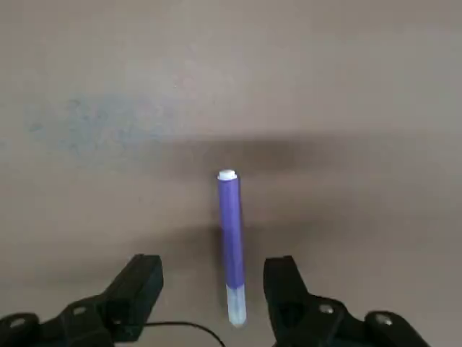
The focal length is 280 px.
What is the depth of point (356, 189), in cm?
22.6
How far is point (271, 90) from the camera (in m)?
0.211
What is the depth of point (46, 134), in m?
0.217
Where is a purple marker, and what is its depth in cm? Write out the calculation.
Pixel: (229, 246)
Edges: (223, 248), (242, 247)
Apparent span = √((242 - 223)² + (248 - 247)²) = 19 px
True span ≈ 1.6 cm
Distance from the camera = focal length · true span / apparent span = 280 · 1.6 / 19 = 23.6 cm
